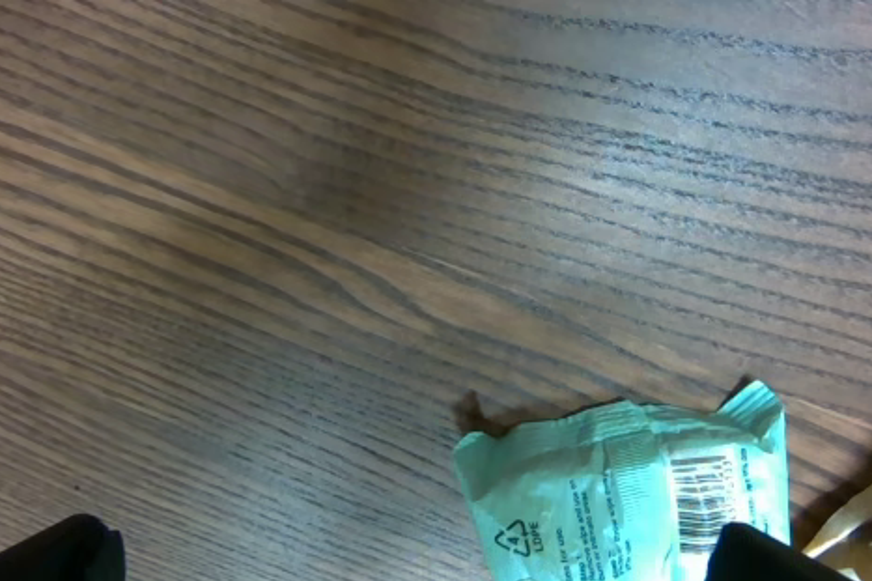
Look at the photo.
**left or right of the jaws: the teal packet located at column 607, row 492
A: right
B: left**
A: right

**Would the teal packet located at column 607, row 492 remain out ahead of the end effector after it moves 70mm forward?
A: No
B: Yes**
A: No

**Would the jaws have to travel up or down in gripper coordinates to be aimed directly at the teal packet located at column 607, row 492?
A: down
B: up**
A: down

